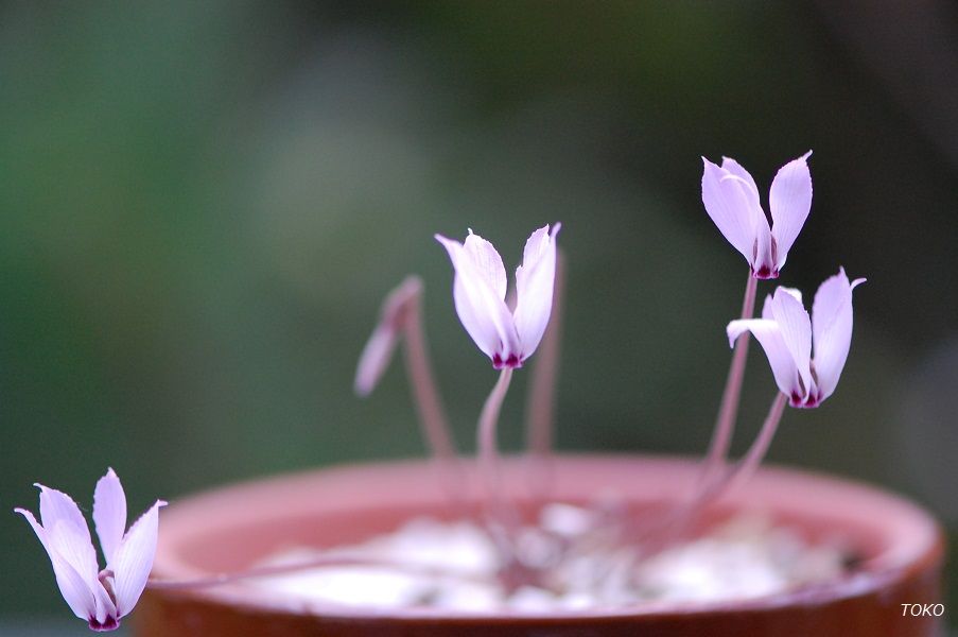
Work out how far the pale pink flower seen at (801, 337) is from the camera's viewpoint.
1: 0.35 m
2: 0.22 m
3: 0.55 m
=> 2
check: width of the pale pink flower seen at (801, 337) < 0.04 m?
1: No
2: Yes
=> 2
